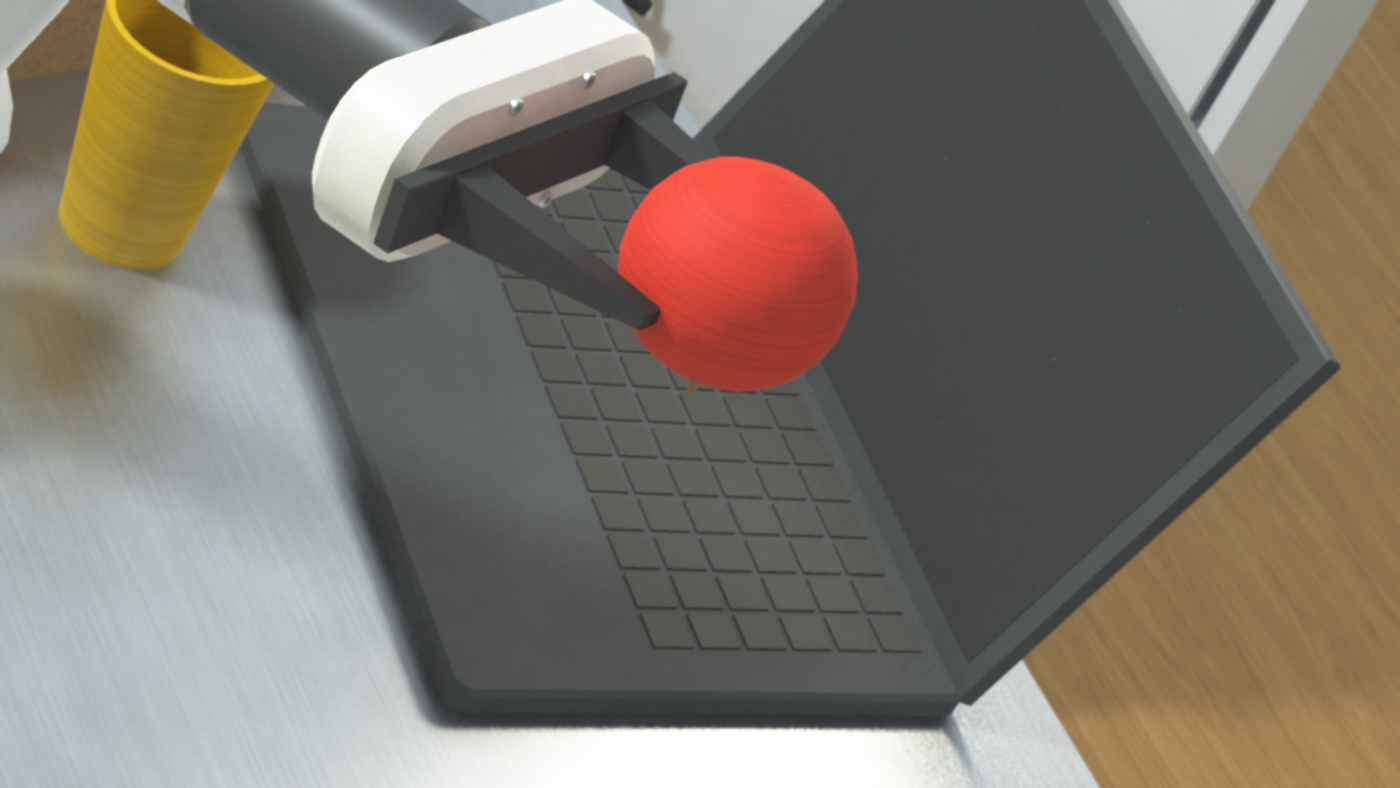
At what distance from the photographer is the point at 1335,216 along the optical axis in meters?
3.27

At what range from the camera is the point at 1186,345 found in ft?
4.38

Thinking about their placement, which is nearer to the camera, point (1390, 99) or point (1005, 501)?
point (1005, 501)

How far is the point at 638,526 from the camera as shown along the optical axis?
1363 mm

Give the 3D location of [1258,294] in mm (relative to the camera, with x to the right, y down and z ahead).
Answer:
(196, -35, 1320)

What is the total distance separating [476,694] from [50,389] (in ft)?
0.62

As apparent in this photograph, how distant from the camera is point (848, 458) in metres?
1.44

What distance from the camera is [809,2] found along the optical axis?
225.2 cm

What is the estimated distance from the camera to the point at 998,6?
4.768ft

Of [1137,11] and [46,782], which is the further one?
[1137,11]

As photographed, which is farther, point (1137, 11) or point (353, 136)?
point (1137, 11)

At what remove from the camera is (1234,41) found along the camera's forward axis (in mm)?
2178

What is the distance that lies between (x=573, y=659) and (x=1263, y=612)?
1.58 metres

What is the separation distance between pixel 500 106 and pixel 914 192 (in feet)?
1.54

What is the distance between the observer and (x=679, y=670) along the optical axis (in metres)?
1.32

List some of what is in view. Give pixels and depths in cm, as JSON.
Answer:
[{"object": "cup", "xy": [153, 134], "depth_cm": 133.0}]

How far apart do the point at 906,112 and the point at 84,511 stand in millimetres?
380

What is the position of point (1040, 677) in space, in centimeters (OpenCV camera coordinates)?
(24.0, 20.0, 265.4)
